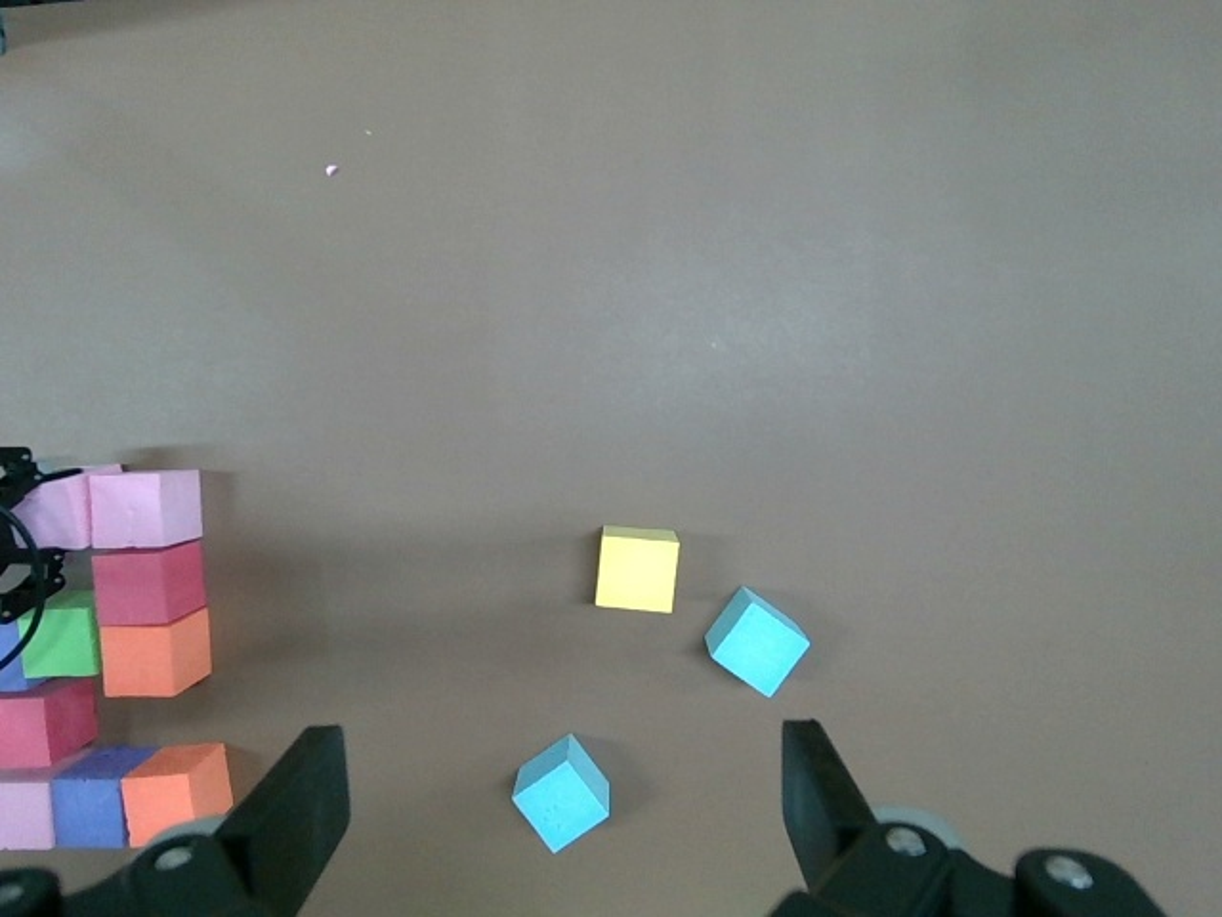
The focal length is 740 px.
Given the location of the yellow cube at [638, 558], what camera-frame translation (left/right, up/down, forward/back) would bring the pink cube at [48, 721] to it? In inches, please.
19.8 inches right / 5.6 inches up / 0.9 inches back
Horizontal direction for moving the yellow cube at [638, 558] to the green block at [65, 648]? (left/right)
left
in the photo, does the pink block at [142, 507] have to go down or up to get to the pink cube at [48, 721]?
down
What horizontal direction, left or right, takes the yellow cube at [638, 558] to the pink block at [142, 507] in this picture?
left
